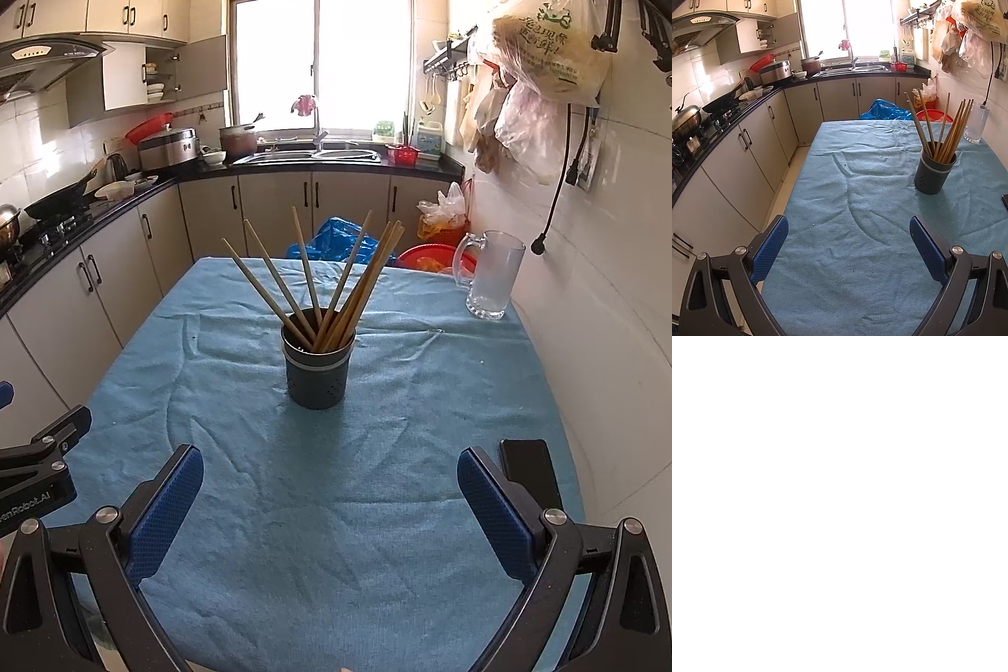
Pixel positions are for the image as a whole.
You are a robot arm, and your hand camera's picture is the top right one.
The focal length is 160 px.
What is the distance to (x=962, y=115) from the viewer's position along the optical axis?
25.6cm

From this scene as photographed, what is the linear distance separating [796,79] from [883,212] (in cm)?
161.8

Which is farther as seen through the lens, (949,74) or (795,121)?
(795,121)

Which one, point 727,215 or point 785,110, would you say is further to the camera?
point 785,110

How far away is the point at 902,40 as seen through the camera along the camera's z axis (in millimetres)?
1253

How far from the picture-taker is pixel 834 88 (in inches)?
53.80

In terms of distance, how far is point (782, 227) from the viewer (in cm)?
10.8

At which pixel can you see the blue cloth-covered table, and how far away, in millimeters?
(850, 206), 336 millimeters

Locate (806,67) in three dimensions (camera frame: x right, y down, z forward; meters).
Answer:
(-0.389, -1.136, 1.505)

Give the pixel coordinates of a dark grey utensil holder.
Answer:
[934, 172]

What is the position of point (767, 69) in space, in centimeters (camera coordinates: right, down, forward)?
(-72.0, -96.4, 122.6)

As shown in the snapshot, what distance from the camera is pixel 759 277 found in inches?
2.53

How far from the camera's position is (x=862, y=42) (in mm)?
1476

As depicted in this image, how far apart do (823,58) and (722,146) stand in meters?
1.64

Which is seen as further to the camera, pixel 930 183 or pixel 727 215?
pixel 727 215

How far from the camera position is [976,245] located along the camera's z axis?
207 millimetres

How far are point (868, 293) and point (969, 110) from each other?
400mm

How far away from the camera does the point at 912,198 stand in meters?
0.33

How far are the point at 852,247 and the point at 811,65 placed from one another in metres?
1.82
